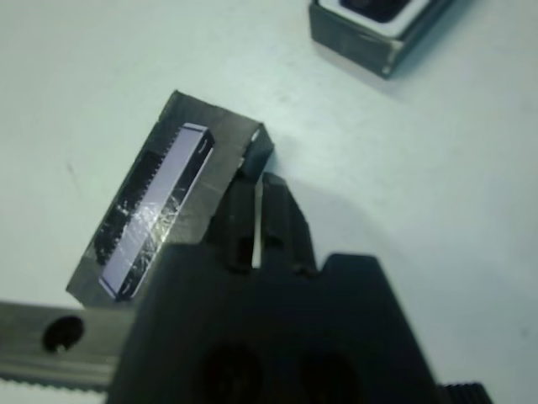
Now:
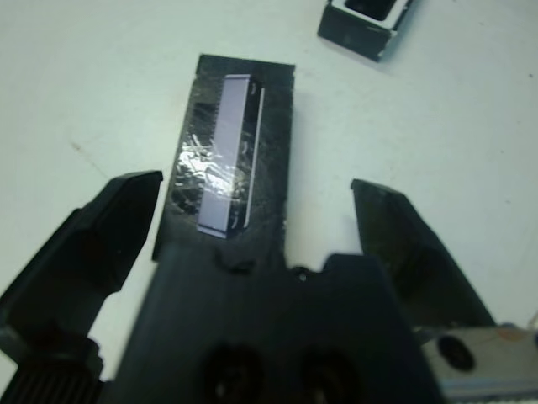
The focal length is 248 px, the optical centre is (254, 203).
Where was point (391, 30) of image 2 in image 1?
[394, 40]
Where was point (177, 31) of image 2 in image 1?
[165, 45]
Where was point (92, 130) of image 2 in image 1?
[83, 153]
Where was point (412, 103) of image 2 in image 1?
[419, 147]
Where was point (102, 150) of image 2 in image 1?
[86, 174]
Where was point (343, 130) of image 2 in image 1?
[303, 179]
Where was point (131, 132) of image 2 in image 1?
[108, 159]
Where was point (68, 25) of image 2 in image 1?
[84, 43]
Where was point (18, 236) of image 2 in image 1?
[31, 238]
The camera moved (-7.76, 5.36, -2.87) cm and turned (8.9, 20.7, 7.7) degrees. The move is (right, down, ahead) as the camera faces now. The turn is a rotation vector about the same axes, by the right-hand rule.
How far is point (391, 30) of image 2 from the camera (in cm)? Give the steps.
Match in image 1: (394, 40)
Lens distortion: small
Without the rotation = (394, 40) rotated by (-8.9, -20.7, -7.7) degrees = (270, 95)
Shift in x = 270 - 391 = -121 px
Pixels from centre = 270 - 254 = 16 px
Depth = (focal length * move right - pixels from centre * move ahead) / shift = (248 * (-7.76) - 16 * (-2.87)) / (-121) = (-1924.48 - (-45.92)) / (-121) = -1878.56 / (-121) = 15.5 cm
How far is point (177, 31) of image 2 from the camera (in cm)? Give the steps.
Match in image 1: (165, 45)
Lens distortion: small
Without the rotation = (165, 45) rotated by (-8.9, -20.7, -7.7) degrees = (35, 86)
Shift in x = 35 - 177 = -142 px
Pixels from centre = 35 - 254 = -219 px
Depth = (focal length * move right - pixels from centre * move ahead) / shift = (248 * (-7.76) - (-219) * (-2.87)) / (-142) = (-1924.48 - 628.53) / (-142) = -2553.01 / (-142) = 18.0 cm
